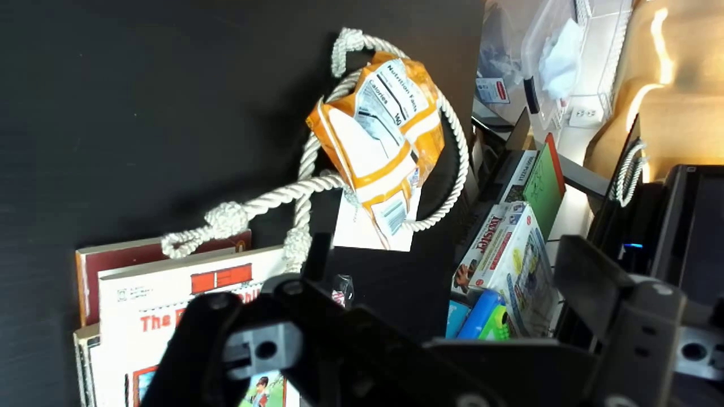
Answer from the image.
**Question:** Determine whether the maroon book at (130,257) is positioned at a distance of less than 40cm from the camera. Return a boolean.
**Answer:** true

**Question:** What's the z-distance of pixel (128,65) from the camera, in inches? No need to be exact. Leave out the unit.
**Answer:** 10

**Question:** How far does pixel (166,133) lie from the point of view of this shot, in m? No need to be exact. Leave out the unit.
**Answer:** 0.27

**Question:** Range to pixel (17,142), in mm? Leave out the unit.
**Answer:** 214

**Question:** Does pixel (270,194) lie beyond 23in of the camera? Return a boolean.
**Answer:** false

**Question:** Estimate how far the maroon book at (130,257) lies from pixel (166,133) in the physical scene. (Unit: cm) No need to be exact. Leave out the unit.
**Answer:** 8

